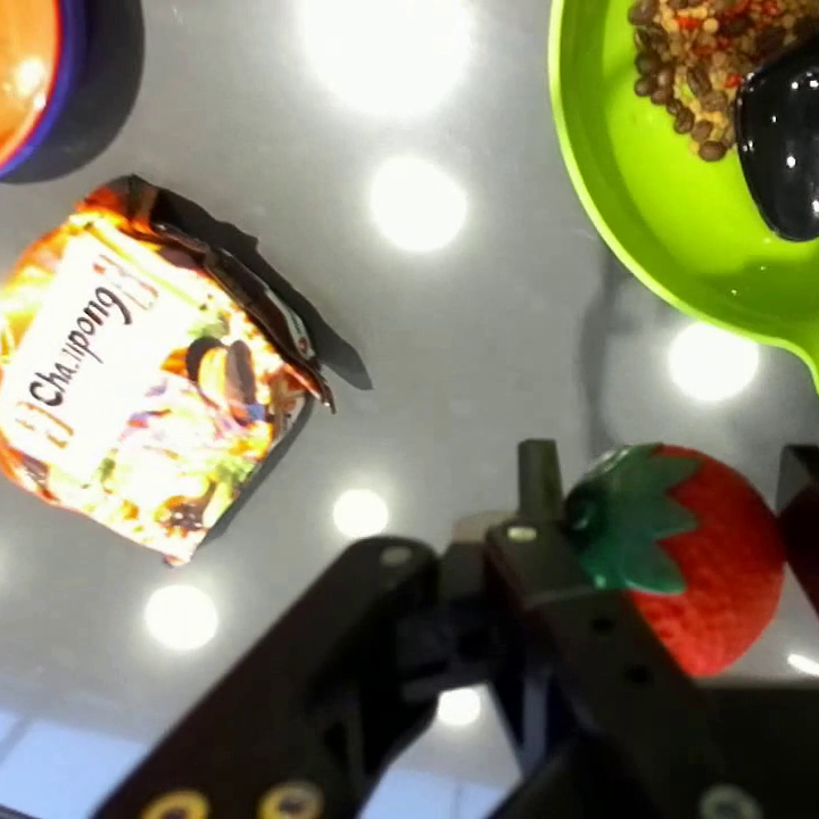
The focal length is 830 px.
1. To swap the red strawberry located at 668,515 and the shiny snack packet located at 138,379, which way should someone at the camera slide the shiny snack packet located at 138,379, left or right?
right
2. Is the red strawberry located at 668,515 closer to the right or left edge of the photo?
right
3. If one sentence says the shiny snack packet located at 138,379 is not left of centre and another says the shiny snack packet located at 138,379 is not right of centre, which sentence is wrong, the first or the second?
the first
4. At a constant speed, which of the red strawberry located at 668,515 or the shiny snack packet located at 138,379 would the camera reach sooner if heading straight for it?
the red strawberry
